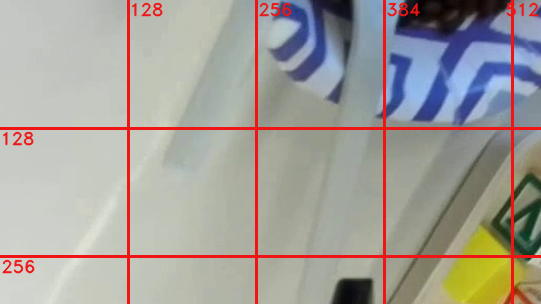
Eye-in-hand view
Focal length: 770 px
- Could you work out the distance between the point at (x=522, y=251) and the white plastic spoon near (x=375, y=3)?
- 14.7 cm
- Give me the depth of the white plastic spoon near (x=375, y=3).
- 21.7 cm
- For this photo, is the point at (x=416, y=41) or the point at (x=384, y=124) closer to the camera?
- the point at (x=416, y=41)
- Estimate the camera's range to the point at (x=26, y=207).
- 24.8 cm
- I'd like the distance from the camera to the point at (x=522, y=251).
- 31.1 cm
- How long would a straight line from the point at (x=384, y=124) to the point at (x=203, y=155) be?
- 6.8 cm
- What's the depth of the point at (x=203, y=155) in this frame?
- 26.1 cm
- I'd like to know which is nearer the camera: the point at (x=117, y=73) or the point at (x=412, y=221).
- the point at (x=117, y=73)
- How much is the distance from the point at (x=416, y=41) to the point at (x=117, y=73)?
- 9.0 cm
